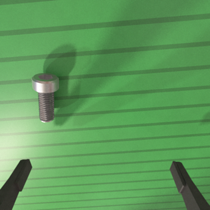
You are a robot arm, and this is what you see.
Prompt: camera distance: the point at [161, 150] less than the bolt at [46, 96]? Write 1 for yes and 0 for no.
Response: 0

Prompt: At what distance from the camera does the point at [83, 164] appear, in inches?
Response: 5.8 in, roughly.

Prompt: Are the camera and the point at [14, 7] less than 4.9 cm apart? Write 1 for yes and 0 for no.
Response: 0

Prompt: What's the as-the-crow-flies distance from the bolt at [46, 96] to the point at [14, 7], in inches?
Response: 2.0 in or so.

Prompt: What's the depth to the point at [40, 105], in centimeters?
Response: Approximately 10.0 cm.

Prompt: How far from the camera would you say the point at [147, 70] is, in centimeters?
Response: 10.2 cm or so.

